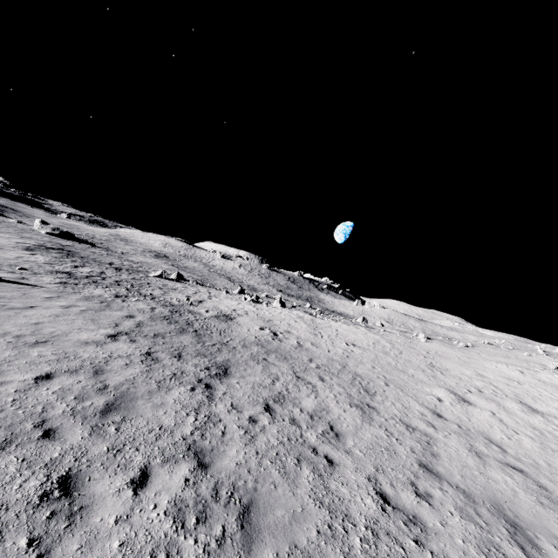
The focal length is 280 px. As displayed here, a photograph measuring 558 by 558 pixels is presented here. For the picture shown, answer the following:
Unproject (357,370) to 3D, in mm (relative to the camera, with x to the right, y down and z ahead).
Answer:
(3920, 4577, 14016)

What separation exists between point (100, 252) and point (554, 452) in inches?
2317

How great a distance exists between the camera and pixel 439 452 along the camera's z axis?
26.6ft

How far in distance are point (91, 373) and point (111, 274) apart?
25.5 meters

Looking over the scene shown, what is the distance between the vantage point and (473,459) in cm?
805

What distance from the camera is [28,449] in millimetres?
4719

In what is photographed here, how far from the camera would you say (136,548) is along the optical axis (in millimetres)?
3697

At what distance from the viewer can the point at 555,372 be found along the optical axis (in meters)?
17.4

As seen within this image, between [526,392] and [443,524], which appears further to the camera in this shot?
[526,392]

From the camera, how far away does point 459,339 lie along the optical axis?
26.8 meters

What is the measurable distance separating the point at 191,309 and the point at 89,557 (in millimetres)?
16636

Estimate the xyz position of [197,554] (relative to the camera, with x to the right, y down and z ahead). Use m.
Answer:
(-1.11, 3.77, 3.81)

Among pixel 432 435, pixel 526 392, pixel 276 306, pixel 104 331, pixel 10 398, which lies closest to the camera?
pixel 10 398

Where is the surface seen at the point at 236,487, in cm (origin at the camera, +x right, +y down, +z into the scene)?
(-77, 382, 511)

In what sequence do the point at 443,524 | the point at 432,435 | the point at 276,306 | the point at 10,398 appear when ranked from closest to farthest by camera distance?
1. the point at 443,524
2. the point at 10,398
3. the point at 432,435
4. the point at 276,306

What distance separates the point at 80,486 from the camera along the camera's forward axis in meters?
4.34

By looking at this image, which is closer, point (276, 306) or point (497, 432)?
point (497, 432)

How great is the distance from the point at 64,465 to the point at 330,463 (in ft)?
17.2

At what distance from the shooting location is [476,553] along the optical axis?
4973mm

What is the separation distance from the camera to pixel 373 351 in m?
18.2

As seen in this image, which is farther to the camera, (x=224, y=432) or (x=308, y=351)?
(x=308, y=351)

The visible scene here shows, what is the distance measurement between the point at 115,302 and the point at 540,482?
19362mm

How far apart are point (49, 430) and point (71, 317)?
25.6 feet
